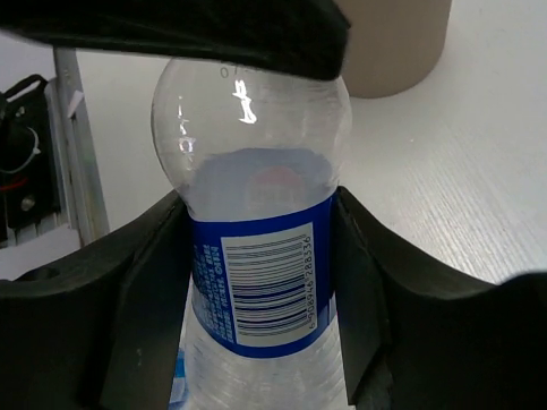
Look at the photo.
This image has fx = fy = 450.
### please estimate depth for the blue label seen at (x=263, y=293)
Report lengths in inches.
I'd estimate 5 inches.

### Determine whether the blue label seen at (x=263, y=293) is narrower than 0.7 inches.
No.

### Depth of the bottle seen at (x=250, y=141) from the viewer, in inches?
5 inches.

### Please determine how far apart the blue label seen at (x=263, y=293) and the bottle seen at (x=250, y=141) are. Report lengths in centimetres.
They're about 4 centimetres apart.

